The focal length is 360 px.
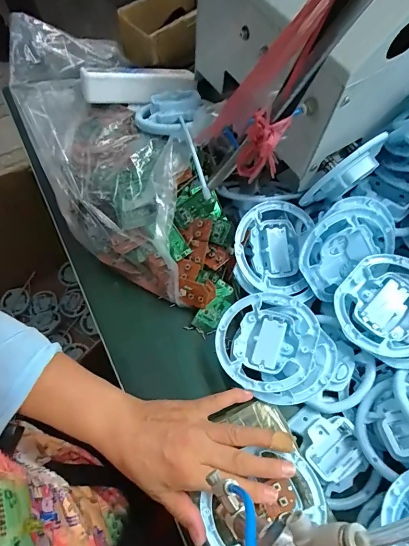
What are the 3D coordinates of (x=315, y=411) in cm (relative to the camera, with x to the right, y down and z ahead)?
(11.5, 14.7, 37.0)

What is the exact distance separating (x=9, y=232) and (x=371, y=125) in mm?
741

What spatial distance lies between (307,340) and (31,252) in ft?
2.64

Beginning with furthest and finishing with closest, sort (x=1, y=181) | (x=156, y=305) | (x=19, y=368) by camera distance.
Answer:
(x=1, y=181) > (x=156, y=305) > (x=19, y=368)

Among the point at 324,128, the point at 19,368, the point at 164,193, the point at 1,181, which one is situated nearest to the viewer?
the point at 19,368

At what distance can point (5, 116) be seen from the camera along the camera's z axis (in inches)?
57.88

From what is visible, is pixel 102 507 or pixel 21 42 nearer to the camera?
pixel 102 507

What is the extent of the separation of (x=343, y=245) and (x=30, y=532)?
0.37m

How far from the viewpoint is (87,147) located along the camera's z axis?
0.46 metres

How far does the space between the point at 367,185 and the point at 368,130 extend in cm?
6.6

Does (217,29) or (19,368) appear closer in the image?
(19,368)

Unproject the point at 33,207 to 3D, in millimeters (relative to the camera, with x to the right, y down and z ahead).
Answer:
(-372, -138, 772)

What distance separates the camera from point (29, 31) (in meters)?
0.44

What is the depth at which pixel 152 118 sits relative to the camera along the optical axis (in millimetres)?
441

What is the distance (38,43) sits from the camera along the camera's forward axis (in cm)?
45.7

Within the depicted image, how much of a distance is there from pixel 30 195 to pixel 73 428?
62.4 centimetres

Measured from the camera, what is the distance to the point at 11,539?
181mm

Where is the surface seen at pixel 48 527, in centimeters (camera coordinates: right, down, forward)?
(-11.0, 18.0, 23.4)

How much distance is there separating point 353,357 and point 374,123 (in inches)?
9.74

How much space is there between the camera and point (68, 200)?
43.0 centimetres

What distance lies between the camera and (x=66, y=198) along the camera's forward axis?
1.420 feet

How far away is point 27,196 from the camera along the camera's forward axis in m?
0.78

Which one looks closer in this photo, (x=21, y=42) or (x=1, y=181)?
(x=21, y=42)
